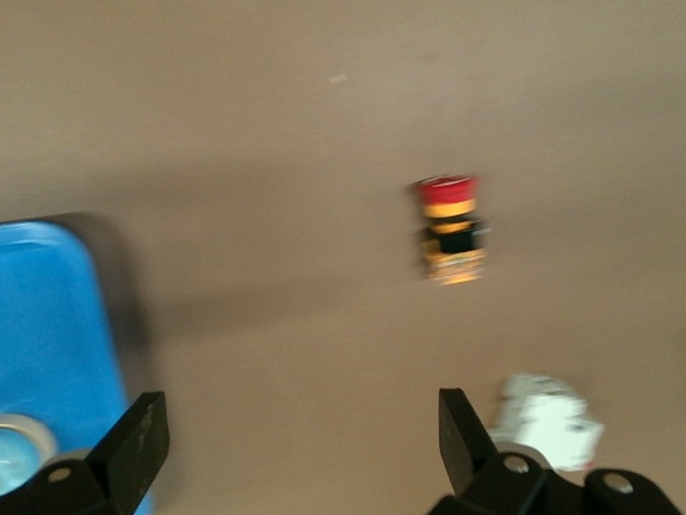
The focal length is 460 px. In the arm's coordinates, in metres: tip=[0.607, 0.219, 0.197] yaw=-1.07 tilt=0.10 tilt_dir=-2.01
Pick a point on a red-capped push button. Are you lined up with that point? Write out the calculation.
Red-capped push button: pixel (450, 230)
Going straight down, the gripper lands at: (301, 257)
Offset right in the picture ≈ 0.109 m
Offset up in the picture ≈ 0.024 m
Picture right, in the arm's axes = (cos(yaw), sin(yaw)) = (cos(-1.07), sin(-1.07)) = (0.480, -0.877)
Picture up, in the arm's axes = (-sin(yaw), cos(yaw)) = (0.877, 0.480)
Move = offset right × picture right + offset up × picture up = 0.109 × (0.480, -0.877) + 0.024 × (0.877, 0.480) = (0.073, -0.084) m
Goal = tip + move = (0.607, 0.219) + (0.073, -0.084) = (0.680, 0.135) m
Length of the move = √(0.073² + (-0.084)²) = 0.111 m
Lined up (within 0.02 m)? 0.111 ≥ 0.02, so no
